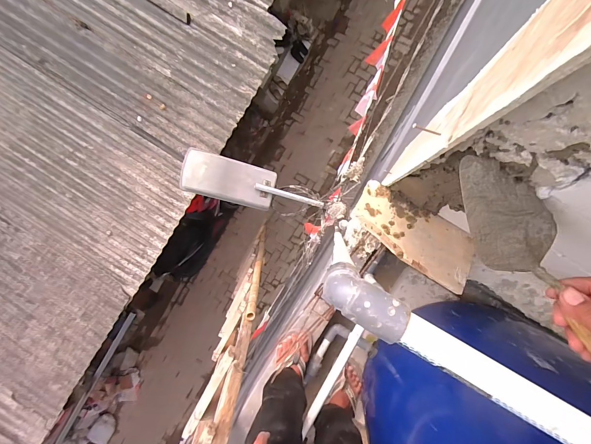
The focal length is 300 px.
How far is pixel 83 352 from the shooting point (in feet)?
6.438

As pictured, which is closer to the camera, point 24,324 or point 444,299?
point 444,299

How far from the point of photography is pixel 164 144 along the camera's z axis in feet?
6.082

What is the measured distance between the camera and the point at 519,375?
0.571 m

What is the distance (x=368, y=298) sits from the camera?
0.223 metres

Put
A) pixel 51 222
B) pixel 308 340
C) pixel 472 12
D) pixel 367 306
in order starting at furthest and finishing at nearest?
pixel 51 222 > pixel 472 12 > pixel 308 340 > pixel 367 306

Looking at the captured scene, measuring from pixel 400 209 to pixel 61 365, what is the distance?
234.1 cm

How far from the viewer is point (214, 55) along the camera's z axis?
5.819 ft

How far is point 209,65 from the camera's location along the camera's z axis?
1.790m

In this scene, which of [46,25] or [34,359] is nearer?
[46,25]

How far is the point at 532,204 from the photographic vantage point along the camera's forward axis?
34.7cm

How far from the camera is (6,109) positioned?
1759 millimetres

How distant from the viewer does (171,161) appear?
74.08 inches

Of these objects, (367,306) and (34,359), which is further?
(34,359)

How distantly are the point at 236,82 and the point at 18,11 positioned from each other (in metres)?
1.269

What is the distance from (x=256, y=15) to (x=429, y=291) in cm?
174.4

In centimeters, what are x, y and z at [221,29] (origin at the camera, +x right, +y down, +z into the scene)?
(-43.8, -113.2, 174.9)

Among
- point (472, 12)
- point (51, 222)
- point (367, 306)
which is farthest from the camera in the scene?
point (51, 222)

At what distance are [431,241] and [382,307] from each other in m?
0.628

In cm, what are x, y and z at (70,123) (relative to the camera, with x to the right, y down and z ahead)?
(-137.9, -60.6, 182.3)

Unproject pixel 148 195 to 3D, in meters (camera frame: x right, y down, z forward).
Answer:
(-0.927, -0.167, 1.877)

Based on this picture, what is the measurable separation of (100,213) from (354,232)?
1722mm

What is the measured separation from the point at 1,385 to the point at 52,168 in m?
1.490
